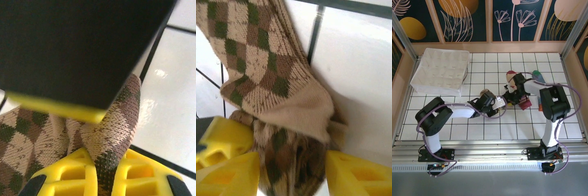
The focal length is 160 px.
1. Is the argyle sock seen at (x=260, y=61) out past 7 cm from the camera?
yes
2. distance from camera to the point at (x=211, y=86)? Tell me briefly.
19.5 cm, roughly.
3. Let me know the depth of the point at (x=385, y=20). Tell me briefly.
Close to 6.5 cm.
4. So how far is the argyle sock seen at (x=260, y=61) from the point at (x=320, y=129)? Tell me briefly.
It comes to 6.1 cm.
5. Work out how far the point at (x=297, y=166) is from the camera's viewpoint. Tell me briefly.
Maybe 8.7 cm.
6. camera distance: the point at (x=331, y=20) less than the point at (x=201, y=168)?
yes
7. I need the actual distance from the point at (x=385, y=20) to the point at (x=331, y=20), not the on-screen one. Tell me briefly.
Close to 2.3 cm.
